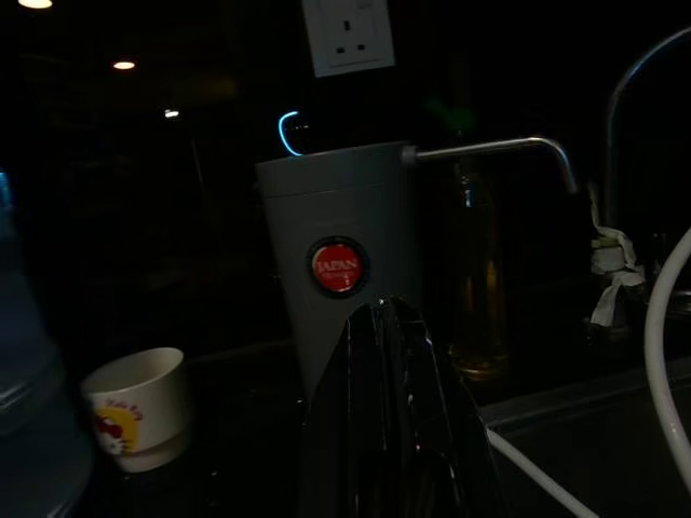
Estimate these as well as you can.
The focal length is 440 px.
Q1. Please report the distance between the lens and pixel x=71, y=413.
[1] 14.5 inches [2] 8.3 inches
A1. [1]

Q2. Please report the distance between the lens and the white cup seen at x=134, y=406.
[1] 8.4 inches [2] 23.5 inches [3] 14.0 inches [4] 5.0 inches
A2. [3]

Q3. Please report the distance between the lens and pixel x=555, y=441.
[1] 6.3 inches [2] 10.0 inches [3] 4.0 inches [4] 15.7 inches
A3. [4]

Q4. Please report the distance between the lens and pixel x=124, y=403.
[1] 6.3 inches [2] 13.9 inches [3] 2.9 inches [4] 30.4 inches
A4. [2]

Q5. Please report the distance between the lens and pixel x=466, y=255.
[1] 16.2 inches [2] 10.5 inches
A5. [1]

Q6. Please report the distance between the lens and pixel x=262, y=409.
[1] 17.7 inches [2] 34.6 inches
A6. [1]

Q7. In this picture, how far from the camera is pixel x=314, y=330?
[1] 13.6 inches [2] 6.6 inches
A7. [1]

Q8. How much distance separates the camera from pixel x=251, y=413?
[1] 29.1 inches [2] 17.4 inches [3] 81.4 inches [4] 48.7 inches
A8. [2]

